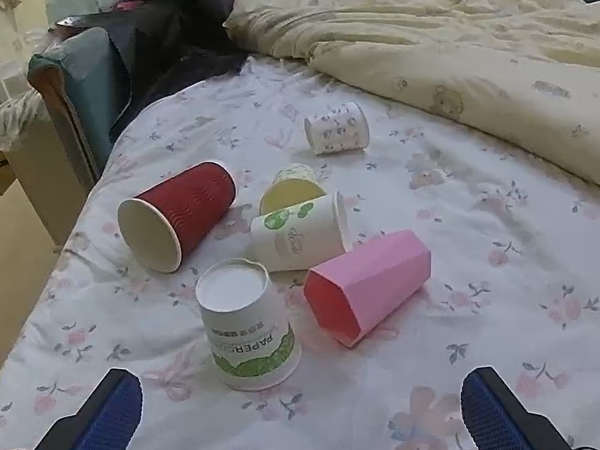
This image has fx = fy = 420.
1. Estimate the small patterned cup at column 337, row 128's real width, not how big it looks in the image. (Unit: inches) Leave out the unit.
3.2
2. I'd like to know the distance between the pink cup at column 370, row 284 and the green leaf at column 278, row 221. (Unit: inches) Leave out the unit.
4.2
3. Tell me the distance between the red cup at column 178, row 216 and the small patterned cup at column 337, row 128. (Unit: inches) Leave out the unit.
9.8
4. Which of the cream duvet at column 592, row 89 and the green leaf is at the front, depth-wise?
green leaf
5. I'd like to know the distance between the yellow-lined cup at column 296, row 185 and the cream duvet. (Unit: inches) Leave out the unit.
18.0
